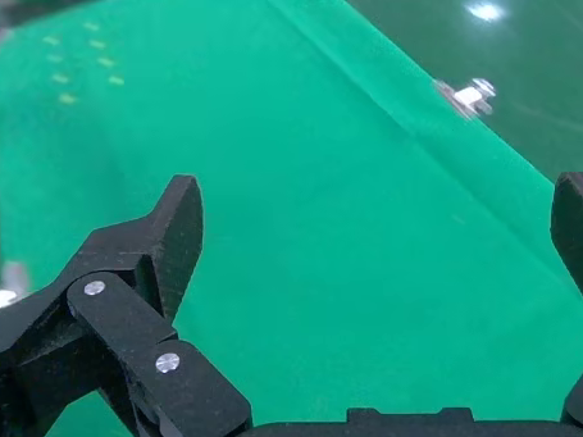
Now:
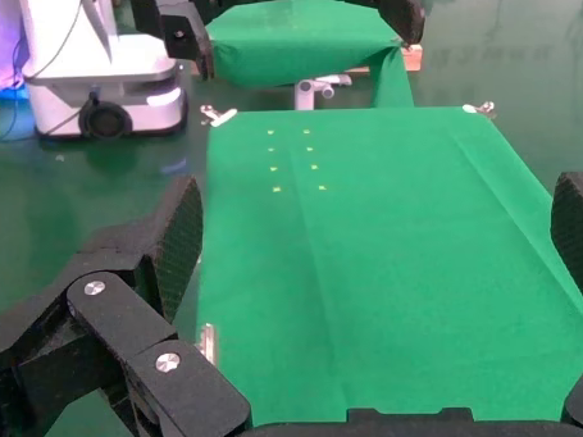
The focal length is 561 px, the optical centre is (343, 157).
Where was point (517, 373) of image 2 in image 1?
[335, 197]
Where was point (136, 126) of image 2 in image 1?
out of view
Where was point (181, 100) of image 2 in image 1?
out of view
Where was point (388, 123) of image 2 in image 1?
out of view
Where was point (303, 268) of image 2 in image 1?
[109, 171]
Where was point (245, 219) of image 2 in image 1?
[40, 143]
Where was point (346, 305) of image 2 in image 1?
[160, 192]
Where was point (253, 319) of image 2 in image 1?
[65, 241]
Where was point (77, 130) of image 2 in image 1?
out of view
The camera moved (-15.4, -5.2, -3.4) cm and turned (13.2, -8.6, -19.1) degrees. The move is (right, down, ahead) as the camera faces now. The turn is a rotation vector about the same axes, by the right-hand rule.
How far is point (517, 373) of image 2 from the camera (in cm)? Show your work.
Match in image 1: (335, 197)
Lens distortion: small
Without the rotation = (335, 197) rotated by (-13.2, 8.6, 19.1) degrees = (384, 339)
Parallax in x = 384 - 517 = -133 px
Pixels from centre = 384 - 343 = 41 px
Depth = (focal length × move right - pixels from centre × move ahead) / parallax = (561 × (-15.4) - 41 × (-3.4)) / (-133) = (-8639.4 - (-139.4)) / (-133) = -8500 / (-133) = 63.9 cm
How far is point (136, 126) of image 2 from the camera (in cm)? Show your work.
Match in image 1: out of view, so can't triangulate
Estimated depth ≈ 210.9 cm
